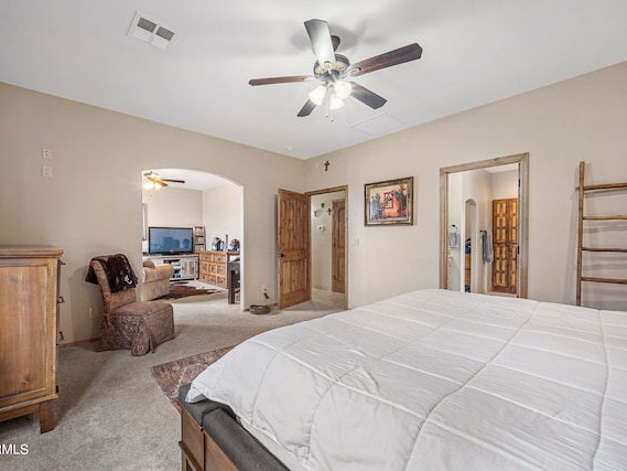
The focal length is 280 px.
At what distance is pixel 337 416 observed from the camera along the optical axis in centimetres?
80

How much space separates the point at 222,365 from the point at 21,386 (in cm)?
147

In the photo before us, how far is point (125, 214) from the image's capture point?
10.9 feet

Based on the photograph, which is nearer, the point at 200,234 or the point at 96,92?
the point at 96,92

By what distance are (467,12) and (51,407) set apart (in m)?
3.71

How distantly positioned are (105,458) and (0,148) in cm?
300

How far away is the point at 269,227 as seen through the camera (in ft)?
15.9

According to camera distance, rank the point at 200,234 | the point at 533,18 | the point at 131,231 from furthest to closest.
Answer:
the point at 200,234 > the point at 131,231 > the point at 533,18

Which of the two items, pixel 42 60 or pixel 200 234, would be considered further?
pixel 200 234

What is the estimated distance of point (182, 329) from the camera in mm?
3510

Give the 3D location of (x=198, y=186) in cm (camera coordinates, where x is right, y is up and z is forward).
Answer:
(-326, 137, 783)

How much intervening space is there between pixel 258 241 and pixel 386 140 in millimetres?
2531

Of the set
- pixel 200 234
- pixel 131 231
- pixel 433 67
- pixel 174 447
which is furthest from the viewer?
pixel 200 234

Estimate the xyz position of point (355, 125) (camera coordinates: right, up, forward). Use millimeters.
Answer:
(540, 1452, 3734)

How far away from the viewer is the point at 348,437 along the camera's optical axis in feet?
2.48

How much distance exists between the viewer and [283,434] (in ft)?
2.90

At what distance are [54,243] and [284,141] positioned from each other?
3126 millimetres

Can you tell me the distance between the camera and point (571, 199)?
283 cm

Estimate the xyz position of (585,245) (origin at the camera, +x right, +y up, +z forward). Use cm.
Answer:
(254, -9, 276)

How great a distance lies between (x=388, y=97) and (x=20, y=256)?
132 inches

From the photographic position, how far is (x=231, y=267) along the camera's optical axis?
499 cm

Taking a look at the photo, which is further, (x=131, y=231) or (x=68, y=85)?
(x=131, y=231)

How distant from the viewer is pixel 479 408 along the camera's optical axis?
0.75 meters
